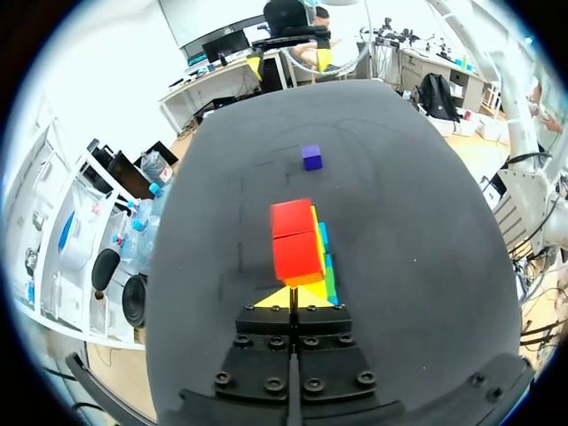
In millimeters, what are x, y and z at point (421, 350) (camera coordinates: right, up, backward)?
(158, -164, -144)

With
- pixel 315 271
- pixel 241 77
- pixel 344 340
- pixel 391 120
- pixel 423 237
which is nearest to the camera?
pixel 344 340

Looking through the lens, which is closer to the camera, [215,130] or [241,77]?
[215,130]

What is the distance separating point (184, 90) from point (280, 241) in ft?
11.099

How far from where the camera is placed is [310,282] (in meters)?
0.131

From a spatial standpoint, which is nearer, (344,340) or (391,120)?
(344,340)

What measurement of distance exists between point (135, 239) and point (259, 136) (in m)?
1.063

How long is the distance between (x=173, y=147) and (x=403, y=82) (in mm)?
3036

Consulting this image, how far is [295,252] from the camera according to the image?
12.5cm

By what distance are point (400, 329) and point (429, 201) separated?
199 millimetres

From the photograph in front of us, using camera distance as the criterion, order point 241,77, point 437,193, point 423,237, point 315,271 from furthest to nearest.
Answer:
point 241,77 → point 437,193 → point 423,237 → point 315,271

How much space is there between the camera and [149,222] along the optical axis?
0.896 m

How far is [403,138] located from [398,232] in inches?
9.03

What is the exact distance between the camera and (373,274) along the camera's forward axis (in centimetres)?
21.3

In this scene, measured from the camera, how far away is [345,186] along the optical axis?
0.952ft

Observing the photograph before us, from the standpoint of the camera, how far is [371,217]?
0.253m

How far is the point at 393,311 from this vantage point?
18.3 centimetres

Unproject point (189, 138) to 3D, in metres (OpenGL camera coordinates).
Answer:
(-1.422, 1.076, -2.129)

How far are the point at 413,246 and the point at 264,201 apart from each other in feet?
0.790

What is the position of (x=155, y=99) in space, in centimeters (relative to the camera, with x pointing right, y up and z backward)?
(-189.9, 162.5, -167.3)

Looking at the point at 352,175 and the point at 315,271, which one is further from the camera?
the point at 352,175

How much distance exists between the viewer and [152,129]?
5.735ft

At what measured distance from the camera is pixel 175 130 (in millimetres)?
2212
